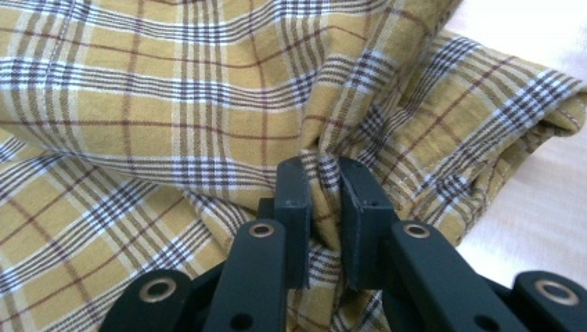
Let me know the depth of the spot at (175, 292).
Looks like 5.6 centimeters.
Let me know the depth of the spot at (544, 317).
Looks like 5.1 centimeters.
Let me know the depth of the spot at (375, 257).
Looks like 7.7 centimeters.
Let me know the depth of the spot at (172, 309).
Looks like 5.2 centimeters.
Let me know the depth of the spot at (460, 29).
Looks like 15.7 centimeters.
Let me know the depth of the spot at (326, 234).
Looks like 8.5 centimeters.
